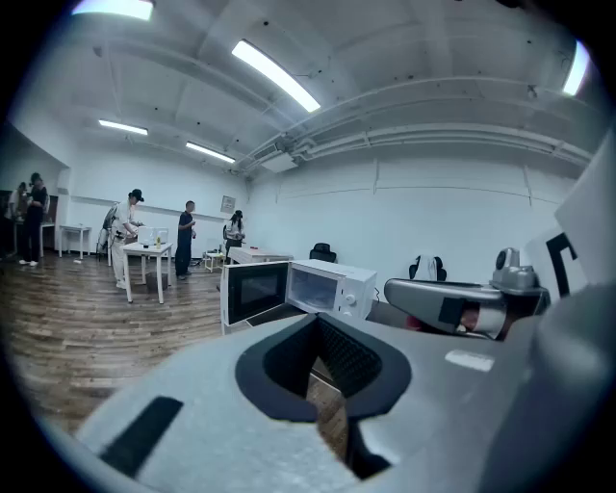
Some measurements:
Find the depth of the point at 355,308. Use feet. Number only. Answer: 1.8
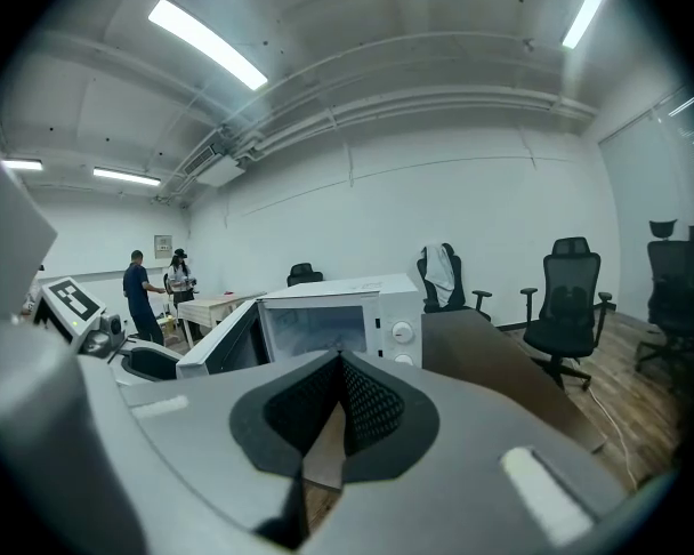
Find the depth of the point at 357,112. Use feet. Number only. Answer: 4.8
